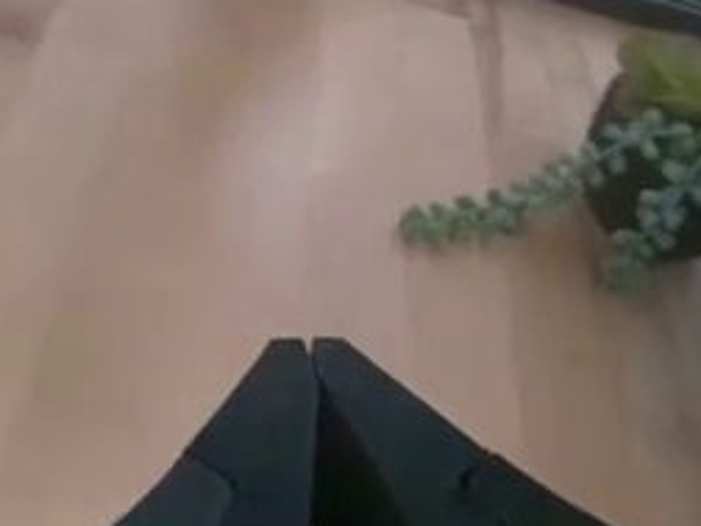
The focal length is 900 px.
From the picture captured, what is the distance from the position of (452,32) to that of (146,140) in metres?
0.235

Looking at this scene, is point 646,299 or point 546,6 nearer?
point 646,299

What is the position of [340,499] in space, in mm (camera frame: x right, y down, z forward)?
(-1, 23, 88)

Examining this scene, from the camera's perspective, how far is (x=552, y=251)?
0.450 meters

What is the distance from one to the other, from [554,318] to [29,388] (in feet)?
0.761

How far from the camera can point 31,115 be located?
1.286ft

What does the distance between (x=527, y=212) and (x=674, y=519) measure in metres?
0.153

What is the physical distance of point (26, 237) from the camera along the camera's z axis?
34.4 centimetres

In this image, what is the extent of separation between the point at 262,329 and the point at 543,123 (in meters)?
0.244

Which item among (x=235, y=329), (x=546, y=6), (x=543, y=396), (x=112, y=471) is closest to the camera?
(x=112, y=471)

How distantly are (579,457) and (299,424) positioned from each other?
1.004 ft

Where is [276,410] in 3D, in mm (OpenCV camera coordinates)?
(-7, 14, 86)

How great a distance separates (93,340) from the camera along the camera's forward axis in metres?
0.324

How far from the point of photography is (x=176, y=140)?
1.360 feet

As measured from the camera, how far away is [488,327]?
15.79 inches

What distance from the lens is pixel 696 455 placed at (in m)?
0.392

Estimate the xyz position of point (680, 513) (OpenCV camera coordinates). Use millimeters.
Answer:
(124, 96, 367)

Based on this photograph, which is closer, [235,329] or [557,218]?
[235,329]

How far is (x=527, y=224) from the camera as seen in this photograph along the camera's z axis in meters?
0.458

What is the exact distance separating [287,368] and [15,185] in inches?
11.73

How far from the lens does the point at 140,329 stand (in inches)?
13.21

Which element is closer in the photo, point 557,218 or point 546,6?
point 557,218

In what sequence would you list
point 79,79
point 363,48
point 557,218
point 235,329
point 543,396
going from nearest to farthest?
point 235,329 < point 543,396 < point 79,79 < point 557,218 < point 363,48
